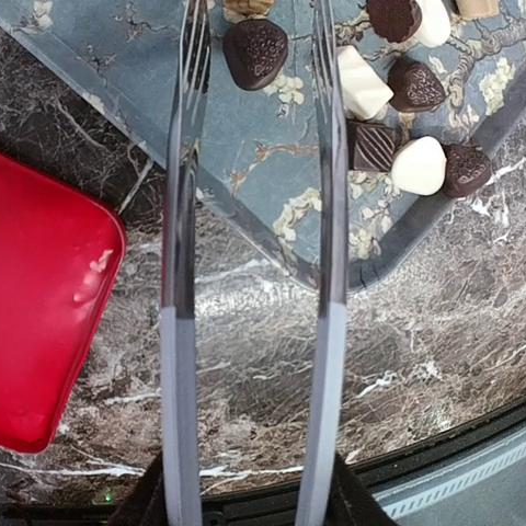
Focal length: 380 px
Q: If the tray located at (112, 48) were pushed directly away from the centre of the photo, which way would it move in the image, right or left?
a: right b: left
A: b
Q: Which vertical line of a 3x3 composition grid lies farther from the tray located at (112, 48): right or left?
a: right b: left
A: a
